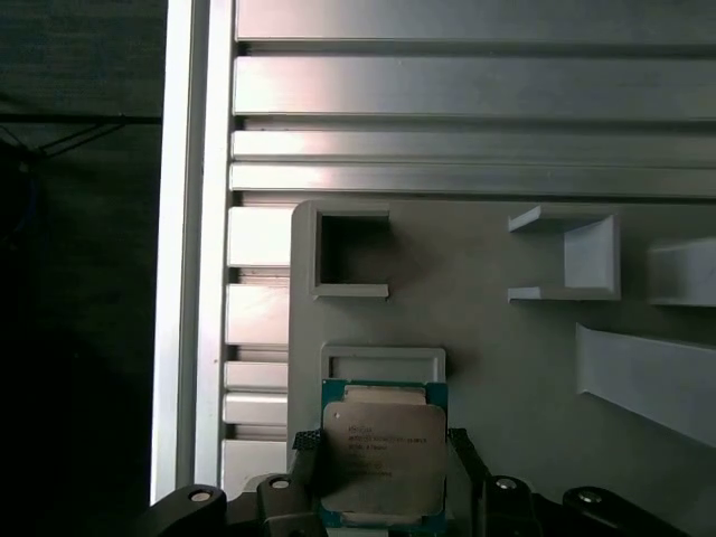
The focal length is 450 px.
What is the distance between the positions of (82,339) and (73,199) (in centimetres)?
34.6

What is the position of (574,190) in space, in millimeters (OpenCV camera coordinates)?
(111, -42, 224)

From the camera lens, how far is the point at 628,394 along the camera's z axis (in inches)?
6.97

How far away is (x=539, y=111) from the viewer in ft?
0.743

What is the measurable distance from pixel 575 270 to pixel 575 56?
0.378 ft

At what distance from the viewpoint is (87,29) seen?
1122 millimetres

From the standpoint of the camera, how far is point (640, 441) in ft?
0.697

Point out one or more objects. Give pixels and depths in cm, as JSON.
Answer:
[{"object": "grey tray", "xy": [502, 369], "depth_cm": 21.6}, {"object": "cpu", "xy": [383, 441], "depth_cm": 15.2}]

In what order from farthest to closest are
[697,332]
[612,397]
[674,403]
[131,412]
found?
[131,412], [697,332], [612,397], [674,403]

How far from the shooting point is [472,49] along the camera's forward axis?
23.2 centimetres

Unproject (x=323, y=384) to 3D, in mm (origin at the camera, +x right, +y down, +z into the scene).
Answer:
(-11, 39, 157)

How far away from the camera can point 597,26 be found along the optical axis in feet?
0.745

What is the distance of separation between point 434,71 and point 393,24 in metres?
0.033

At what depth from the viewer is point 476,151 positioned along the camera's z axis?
228 millimetres

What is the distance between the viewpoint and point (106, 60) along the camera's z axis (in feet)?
3.657

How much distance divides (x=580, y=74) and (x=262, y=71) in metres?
0.165

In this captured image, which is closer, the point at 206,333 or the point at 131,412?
the point at 206,333

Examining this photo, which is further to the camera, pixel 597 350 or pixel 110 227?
pixel 110 227
